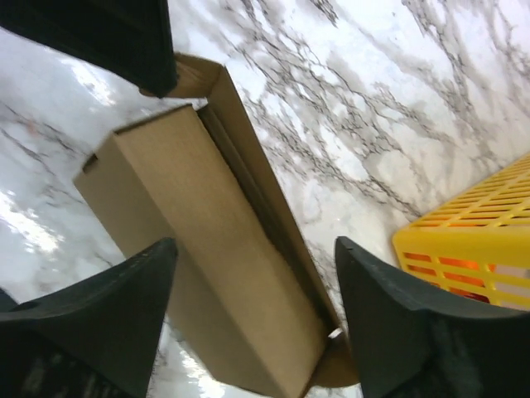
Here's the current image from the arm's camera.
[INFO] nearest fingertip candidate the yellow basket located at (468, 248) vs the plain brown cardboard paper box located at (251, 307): the plain brown cardboard paper box
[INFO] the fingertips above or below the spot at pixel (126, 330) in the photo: above
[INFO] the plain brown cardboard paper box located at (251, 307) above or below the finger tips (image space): below
